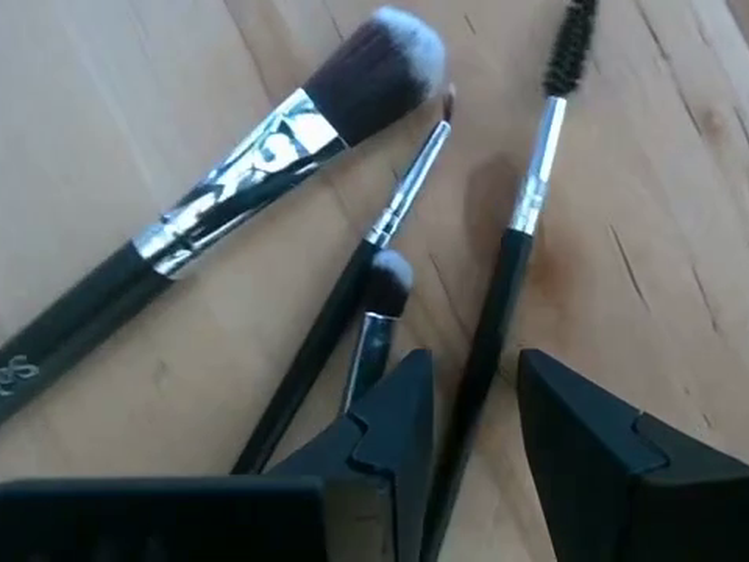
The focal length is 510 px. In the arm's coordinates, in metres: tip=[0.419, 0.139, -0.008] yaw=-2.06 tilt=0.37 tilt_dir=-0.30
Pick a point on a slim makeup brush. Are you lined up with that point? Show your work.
Slim makeup brush: at (379, 77)
Spot straight below the gripper: (484, 368)
Gap right in the picture ≈ -0.021 m
Gap up in the picture ≈ 0.059 m
Picture right, in the arm's axes = (cos(yaw), sin(yaw)) = (cos(-2.06), sin(-2.06)) = (-0.470, -0.883)
Picture up, in the arm's axes = (-sin(yaw), cos(yaw)) = (0.883, -0.470)
Move = gap right × picture right + gap up × picture up = -0.021 × (-0.470, -0.883) + 0.059 × (0.883, -0.470) = (0.062, -0.009) m
New position = tip + move = (0.419, 0.139) + (0.062, -0.009) = (0.481, 0.130) m
Length of the move = √(0.062² + (-0.009)²) = 0.063 m
Lined up (within 0.02 m)? 0.063 ≥ 0.02, so no
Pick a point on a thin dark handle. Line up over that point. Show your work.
Thin dark handle: at (108, 297)
Spot straight below the gripper: (484, 368)
Gap right in the picture ≈ -0.077 m
Gap up in the picture ≈ 0.015 m
Picture right, in the arm's axes = (cos(yaw), sin(yaw)) = (cos(-2.06), sin(-2.06)) = (-0.470, -0.883)
Picture up, in the arm's axes = (-sin(yaw), cos(yaw)) = (0.883, -0.470)
Move = gap right × picture right + gap up × picture up = -0.077 × (-0.470, -0.883) + 0.015 × (0.883, -0.470) = (0.049, 0.061) m
New position = tip + move = (0.419, 0.139) + (0.049, 0.061) = (0.468, 0.200) m
Length of the move = √(0.049² + 0.061²) = 0.078 m
Lined up before moving (within 0.02 m)? 0.078 ≥ 0.02, so no
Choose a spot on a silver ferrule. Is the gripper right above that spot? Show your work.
Silver ferrule: at (295, 141)
Spot straight below the gripper: (484, 368)
Gap right in the picture ≈ -0.038 m
Gap up in the picture ≈ 0.046 m
Picture right, in the arm's axes = (cos(yaw), sin(yaw)) = (cos(-2.06), sin(-2.06)) = (-0.470, -0.883)
Picture up, in the arm's axes = (-sin(yaw), cos(yaw)) = (0.883, -0.470)
Move = gap right × picture right + gap up × picture up = -0.038 × (-0.470, -0.883) + 0.046 × (0.883, -0.470) = (0.058, 0.012) m
New position = tip + move = (0.419, 0.139) + (0.058, 0.012) = (0.477, 0.151) m
Length of the move = √(0.058² + 0.012²) = 0.059 m
Lined up (within 0.02 m)? 0.059 ≥ 0.02, so no
